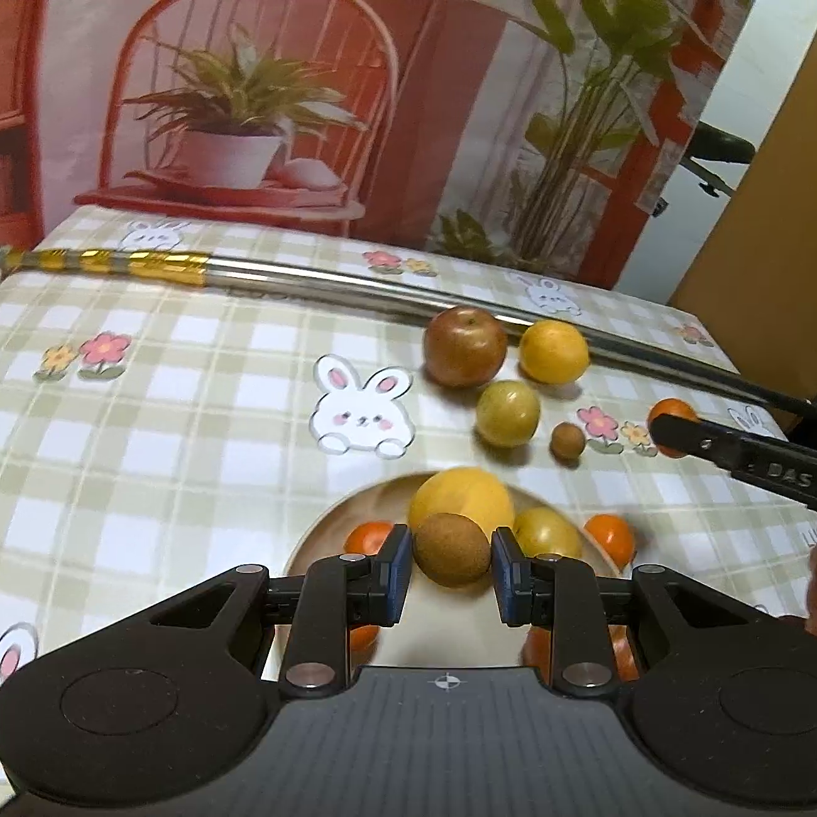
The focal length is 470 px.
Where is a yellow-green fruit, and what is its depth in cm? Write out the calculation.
Pixel: (508, 412)
Edge pixels: (508, 380), (508, 447)
Size in the image = 447 - 380 = 67 px
Real size ≈ 4.6 cm
Distance from the camera = focal length · real size / size in the image = 470 · 4.6 / 67 = 32.3 cm
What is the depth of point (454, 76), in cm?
52.2
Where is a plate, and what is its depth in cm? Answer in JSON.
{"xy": [445, 628], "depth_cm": 23.2}
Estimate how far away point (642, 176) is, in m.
0.690
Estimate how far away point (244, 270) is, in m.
0.361
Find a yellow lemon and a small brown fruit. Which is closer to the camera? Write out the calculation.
Yellow lemon: at (553, 347), depth ≈ 38.0 cm
Small brown fruit: at (567, 444), depth ≈ 34.3 cm
Comparison: 34.3 < 38.0
Answer: small brown fruit
